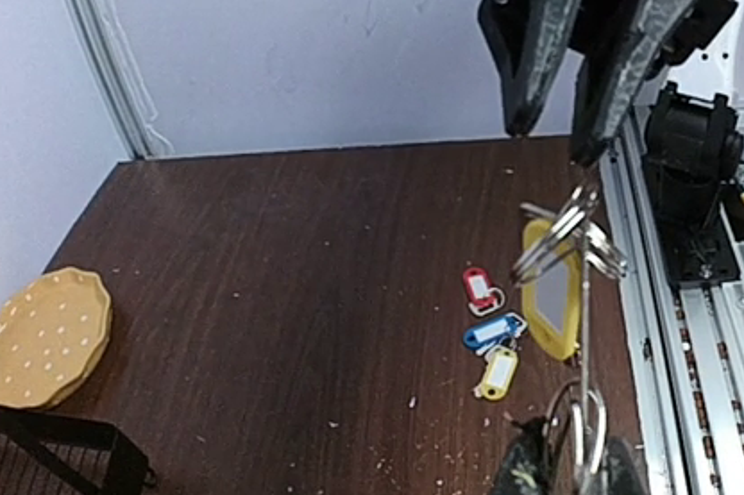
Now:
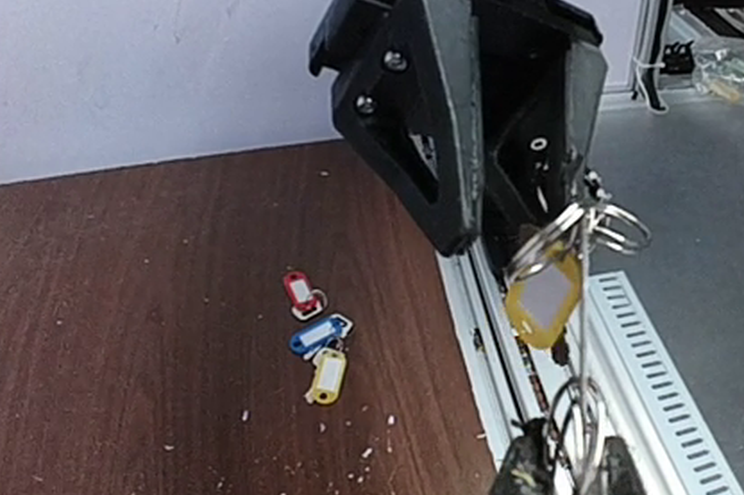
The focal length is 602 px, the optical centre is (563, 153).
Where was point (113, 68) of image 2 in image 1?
[302, 56]
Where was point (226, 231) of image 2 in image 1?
[408, 221]
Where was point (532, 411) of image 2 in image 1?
[692, 428]
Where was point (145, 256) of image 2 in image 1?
[326, 239]
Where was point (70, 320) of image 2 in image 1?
[247, 294]
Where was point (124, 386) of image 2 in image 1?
[295, 362]
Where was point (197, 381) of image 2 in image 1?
[368, 365]
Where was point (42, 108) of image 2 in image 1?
[228, 89]
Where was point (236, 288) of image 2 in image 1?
[415, 278]
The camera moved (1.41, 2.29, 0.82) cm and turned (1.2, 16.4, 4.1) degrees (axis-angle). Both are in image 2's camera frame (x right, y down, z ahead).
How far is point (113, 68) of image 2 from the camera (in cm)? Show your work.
In image 1: (302, 56)
Lens distortion: too large to triangulate
Estimated depth ≈ 59.1 cm
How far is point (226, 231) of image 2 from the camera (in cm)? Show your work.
In image 1: (408, 221)
Lens distortion: too large to triangulate
Estimated depth ≈ 54.5 cm
